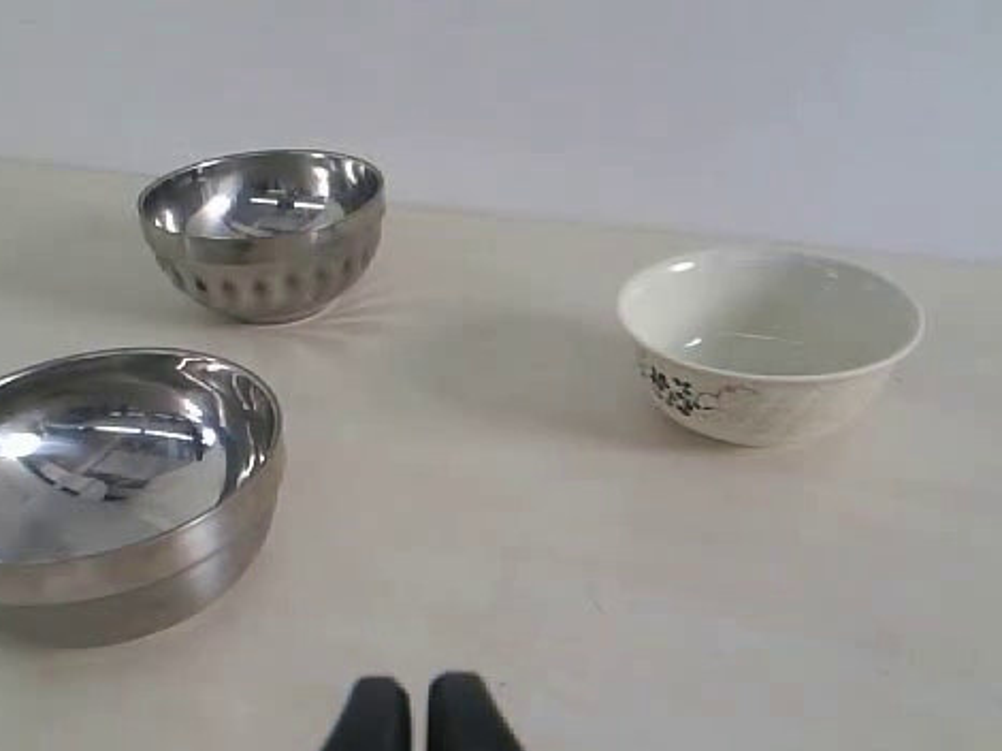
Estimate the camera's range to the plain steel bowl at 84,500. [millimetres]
423 mm

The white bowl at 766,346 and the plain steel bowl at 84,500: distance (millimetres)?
325 mm

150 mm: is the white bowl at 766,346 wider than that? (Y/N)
N

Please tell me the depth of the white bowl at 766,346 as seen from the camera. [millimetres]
515 mm

